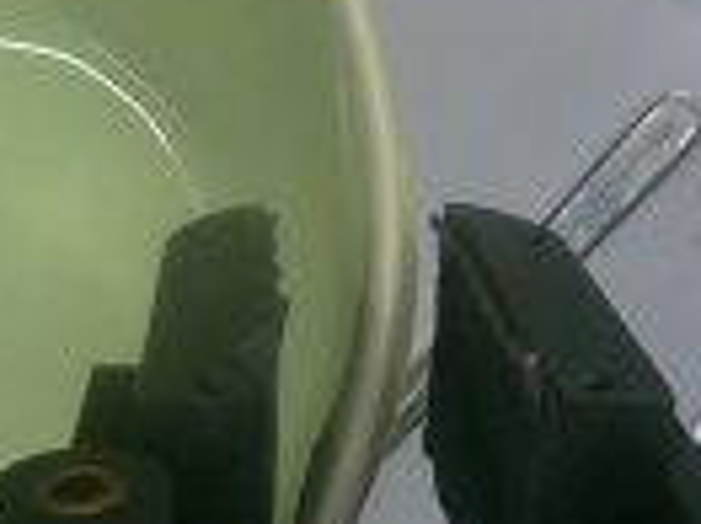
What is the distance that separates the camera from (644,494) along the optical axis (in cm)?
7.6

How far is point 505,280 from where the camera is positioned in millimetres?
91

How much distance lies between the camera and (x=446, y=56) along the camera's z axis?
21.2cm

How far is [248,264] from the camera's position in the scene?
0.09 metres

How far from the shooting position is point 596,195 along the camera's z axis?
20.5 cm

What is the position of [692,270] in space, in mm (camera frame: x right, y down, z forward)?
(57, 1, 203)

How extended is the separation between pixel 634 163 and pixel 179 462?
0.15 m

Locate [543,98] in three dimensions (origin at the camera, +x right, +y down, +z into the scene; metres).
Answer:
(0.034, -0.029, 0.209)

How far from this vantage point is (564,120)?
209 millimetres

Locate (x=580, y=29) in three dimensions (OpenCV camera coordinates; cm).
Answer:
(4.1, -4.2, 21.2)

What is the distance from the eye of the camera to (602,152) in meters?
0.21

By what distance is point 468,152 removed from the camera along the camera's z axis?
0.21 m

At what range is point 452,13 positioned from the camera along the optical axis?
0.21 meters
